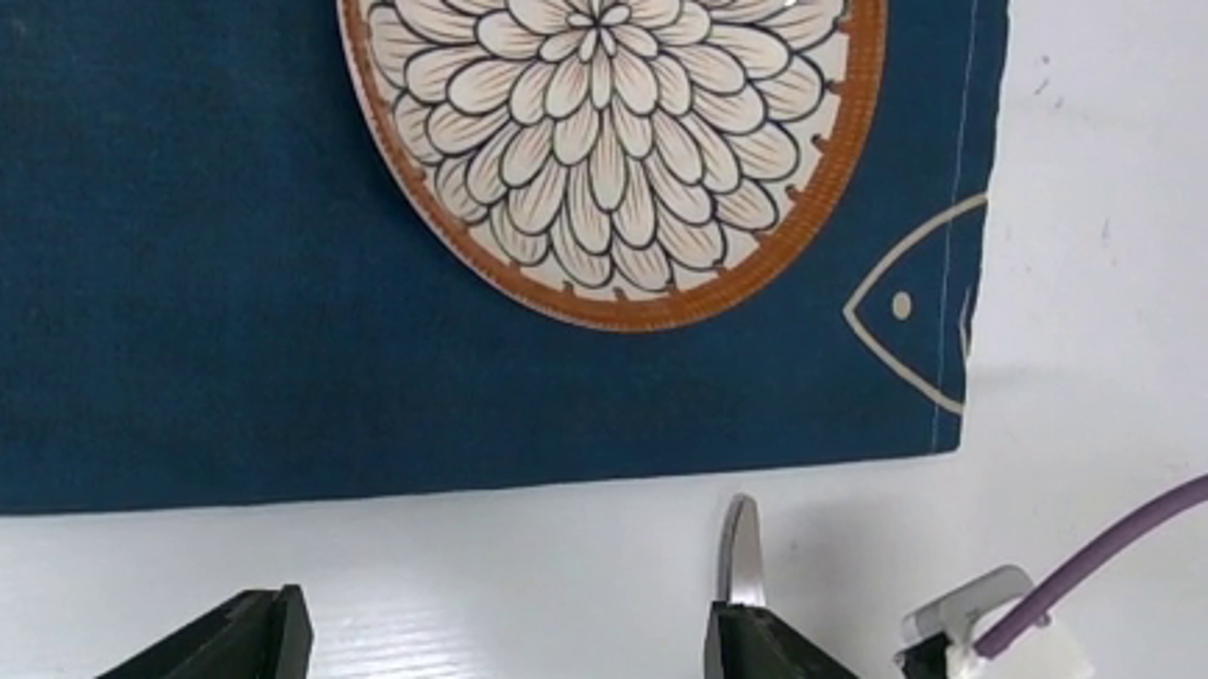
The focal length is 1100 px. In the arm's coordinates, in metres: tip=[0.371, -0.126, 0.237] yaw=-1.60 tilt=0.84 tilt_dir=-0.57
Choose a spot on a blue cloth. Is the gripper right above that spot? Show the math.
Blue cloth: at (76, 246)
Where the gripper would land: (171, 432)
Error right in the image ≈ -0.024 m
Error up in the image ≈ 0.055 m
Image right, in the arm's axes = (cos(yaw), sin(yaw)) = (cos(-1.60), sin(-1.60)) = (-0.029, -1.000)
Image up, in the arm's axes = (-sin(yaw), cos(yaw)) = (1.000, -0.029)
Move = error right * image right + error up * image up = -0.024 * (-0.029, -1.000) + 0.055 * (1.000, -0.029) = (0.056, 0.022) m
Target = tip + move = (0.371, -0.126) + (0.056, 0.022) = (0.427, -0.104) m
Distance to move = sqrt(0.056^2 + 0.022^2) = 0.060 m
Lined up (within 0.02 m)? 0.060 >= 0.02, so no
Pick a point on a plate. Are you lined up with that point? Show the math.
Plate: at (613, 23)
Where the gripper would land: (171, 432)
Error right in the image ≈ 0.151 m
Error up in the image ≈ 0.133 m
Image right, in the arm's axes = (cos(yaw), sin(yaw)) = (cos(-1.60), sin(-1.60)) = (-0.029, -1.000)
Image up, in the arm's axes = (-sin(yaw), cos(yaw)) = (1.000, -0.029)
Move = error right * image right + error up * image up = 0.151 * (-0.029, -1.000) + 0.133 * (1.000, -0.029) = (0.129, -0.155) m
Target = tip + move = (0.371, -0.126) + (0.129, -0.155) = (0.500, -0.281) m
Distance to move = sqrt(0.129^2 + (-0.155)^2) = 0.202 m
Lined up (within 0.02 m)? 0.202 >= 0.02, so no
